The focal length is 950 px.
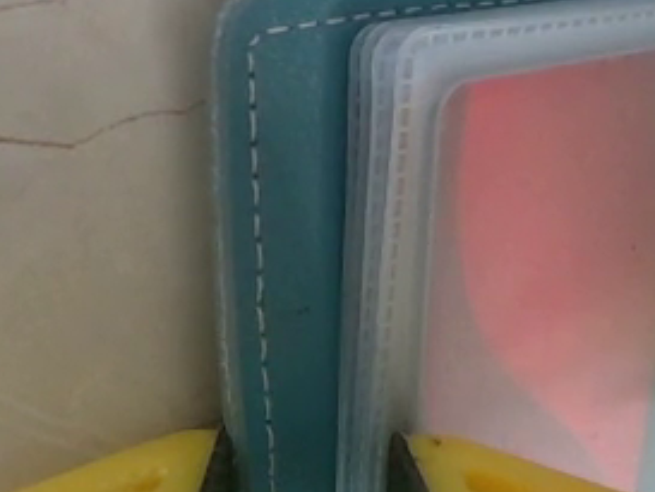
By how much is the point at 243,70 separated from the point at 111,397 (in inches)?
1.30

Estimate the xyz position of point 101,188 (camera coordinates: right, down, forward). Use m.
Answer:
(-0.019, -0.005, 0.080)

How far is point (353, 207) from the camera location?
8.5 cm

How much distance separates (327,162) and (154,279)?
0.062 ft

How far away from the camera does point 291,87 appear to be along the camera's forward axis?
7.9 cm

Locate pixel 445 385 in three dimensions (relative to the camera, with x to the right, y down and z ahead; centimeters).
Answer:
(1.2, 1.3, 9.6)

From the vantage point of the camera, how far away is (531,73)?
8.7 cm

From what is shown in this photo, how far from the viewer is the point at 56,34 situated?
0.073 metres

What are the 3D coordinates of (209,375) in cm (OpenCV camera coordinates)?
(-1.1, 1.2, 9.4)

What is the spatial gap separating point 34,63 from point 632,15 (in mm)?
57

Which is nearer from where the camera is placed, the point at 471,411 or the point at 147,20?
the point at 147,20

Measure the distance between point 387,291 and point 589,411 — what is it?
0.038 m

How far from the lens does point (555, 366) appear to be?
0.343ft

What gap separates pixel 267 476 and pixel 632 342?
0.151 ft

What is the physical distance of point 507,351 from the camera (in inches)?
3.91

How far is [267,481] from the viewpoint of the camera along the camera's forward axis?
93 millimetres

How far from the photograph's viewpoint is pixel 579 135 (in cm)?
9.4

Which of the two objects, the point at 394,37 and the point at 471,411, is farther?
the point at 471,411

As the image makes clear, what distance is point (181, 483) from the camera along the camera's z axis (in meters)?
0.080
